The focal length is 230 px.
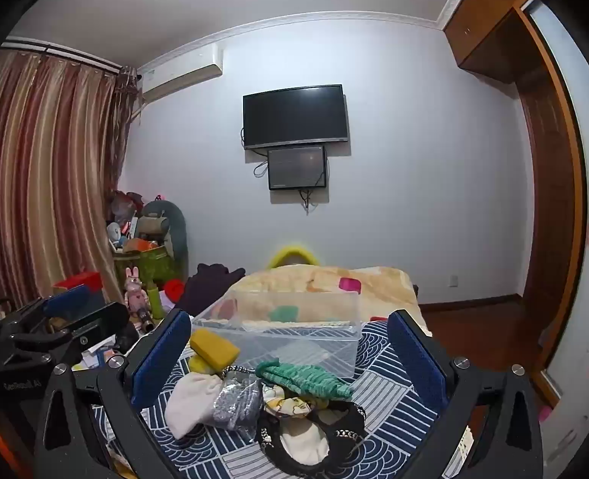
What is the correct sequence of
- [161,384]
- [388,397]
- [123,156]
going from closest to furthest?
[161,384], [388,397], [123,156]

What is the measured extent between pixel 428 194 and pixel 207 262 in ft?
5.923

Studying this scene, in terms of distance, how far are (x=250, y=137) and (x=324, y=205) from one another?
0.718 m

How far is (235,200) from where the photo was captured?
1718 mm

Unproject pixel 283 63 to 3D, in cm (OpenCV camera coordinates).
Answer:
(-7.4, -137.6, 146.1)

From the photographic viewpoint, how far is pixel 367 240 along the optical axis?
1.613m

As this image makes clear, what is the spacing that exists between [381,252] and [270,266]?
81.5 cm

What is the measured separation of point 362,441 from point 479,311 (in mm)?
2011

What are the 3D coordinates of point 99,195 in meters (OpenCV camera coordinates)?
(-1.624, -0.384, 1.441)

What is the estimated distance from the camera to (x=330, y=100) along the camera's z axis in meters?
1.404

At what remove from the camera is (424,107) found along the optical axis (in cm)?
135.1

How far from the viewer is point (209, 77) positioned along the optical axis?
1.567 meters

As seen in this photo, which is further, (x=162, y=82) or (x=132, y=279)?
(x=162, y=82)

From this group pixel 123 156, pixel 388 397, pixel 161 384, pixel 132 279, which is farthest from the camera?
pixel 123 156

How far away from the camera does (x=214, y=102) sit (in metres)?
1.600

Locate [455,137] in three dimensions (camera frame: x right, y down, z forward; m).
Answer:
(1.226, -0.778, 1.348)

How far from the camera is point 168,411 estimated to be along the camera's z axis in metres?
0.186

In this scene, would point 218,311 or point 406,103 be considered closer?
point 218,311

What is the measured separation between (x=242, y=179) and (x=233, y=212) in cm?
26.3

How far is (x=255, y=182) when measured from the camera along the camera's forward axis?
1.669 meters

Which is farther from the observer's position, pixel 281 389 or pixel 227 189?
pixel 227 189

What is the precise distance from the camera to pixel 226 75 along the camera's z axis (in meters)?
1.541

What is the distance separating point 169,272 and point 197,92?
152.5 centimetres
